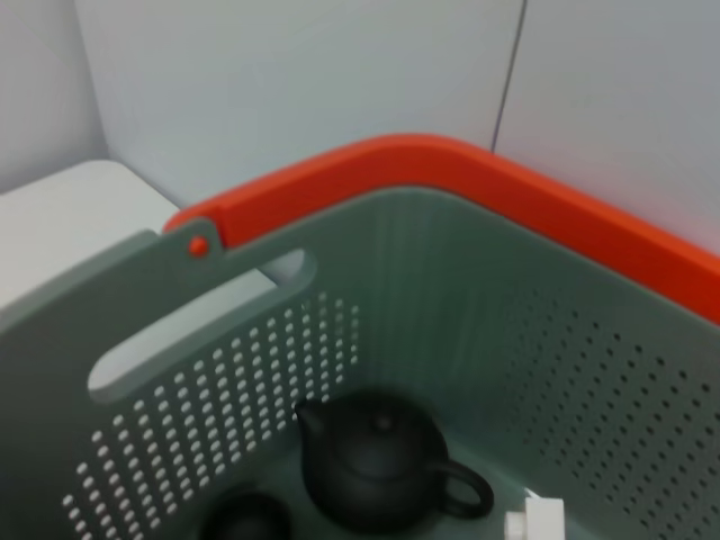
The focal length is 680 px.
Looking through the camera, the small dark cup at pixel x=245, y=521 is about 13.7 inches away.
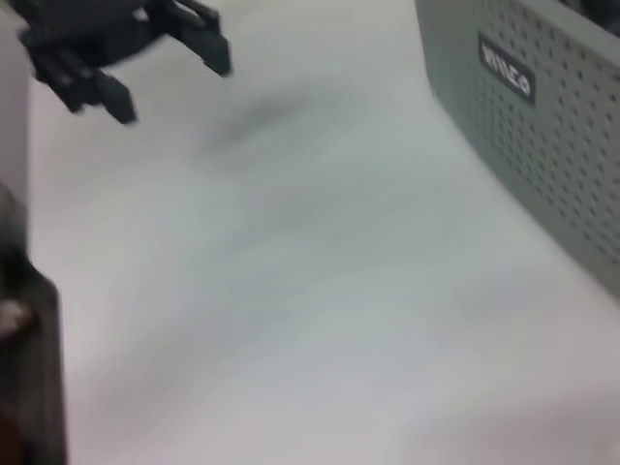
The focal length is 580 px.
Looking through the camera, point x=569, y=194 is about 12.6 inches away.
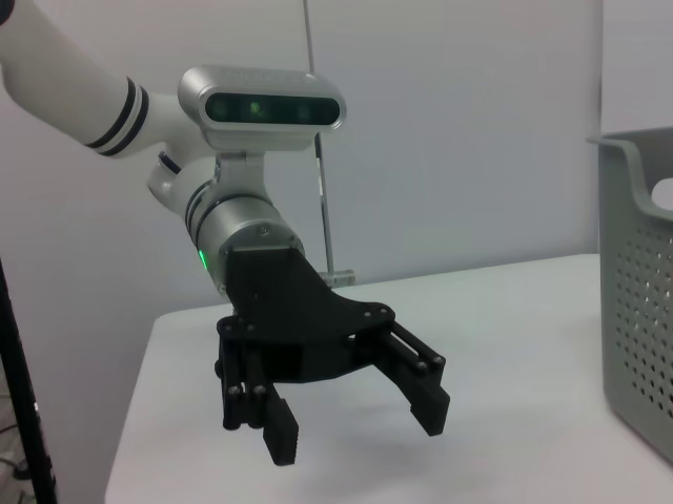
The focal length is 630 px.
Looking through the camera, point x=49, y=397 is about 33.6 inches away.
